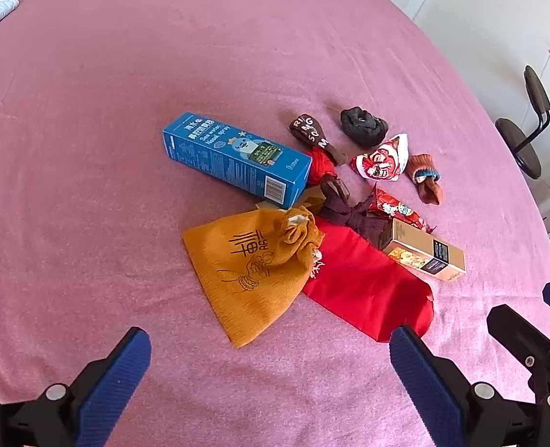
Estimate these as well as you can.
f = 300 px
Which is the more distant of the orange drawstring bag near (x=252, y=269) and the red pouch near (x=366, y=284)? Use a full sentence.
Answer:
Between the red pouch near (x=366, y=284) and the orange drawstring bag near (x=252, y=269), the one that lies farther from the camera is the red pouch.
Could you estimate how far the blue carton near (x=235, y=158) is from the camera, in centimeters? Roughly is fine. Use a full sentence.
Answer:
The range from the camera to the blue carton near (x=235, y=158) is 31 centimeters.
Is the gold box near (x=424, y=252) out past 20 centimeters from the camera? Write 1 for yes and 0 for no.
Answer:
1
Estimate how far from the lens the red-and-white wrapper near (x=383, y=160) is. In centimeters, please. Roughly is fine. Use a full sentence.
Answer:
The estimated depth of the red-and-white wrapper near (x=383, y=160) from the camera is 39 centimeters.
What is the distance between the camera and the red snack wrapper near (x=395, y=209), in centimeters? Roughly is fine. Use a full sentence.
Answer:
The red snack wrapper near (x=395, y=209) sits 39 centimeters from the camera.
